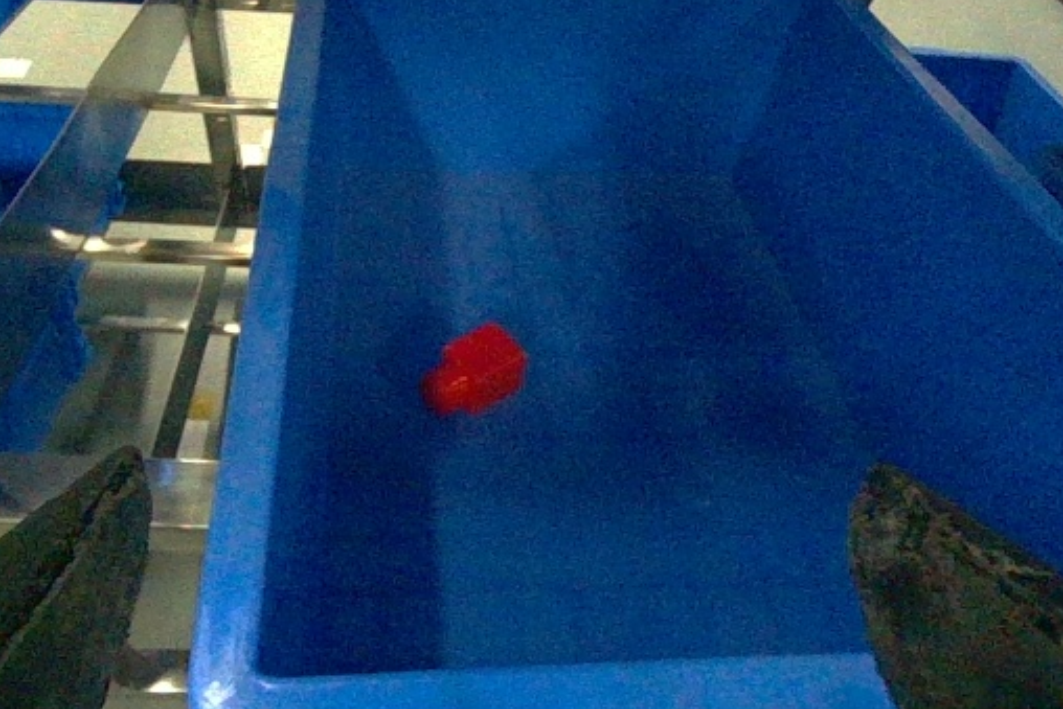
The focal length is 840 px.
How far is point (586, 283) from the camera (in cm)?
57.2
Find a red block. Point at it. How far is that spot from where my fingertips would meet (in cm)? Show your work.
Where the fingertips would meet: pixel (495, 480), depth ≈ 10.1 cm
Red block: pixel (476, 373), depth ≈ 46.4 cm
Forward = object depth - fingertip depth = 46.4 - 10.1 = 36.3 cm
Right of the fingertips ≈ 2.1 cm
Down from the fingertips ≈ 2.3 cm
Total distance = √(forward² + right² + down²) = √(36.3² + 2.1² + 2.3²) = 36.4 cm
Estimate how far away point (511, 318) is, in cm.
54.3
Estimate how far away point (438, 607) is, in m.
0.398
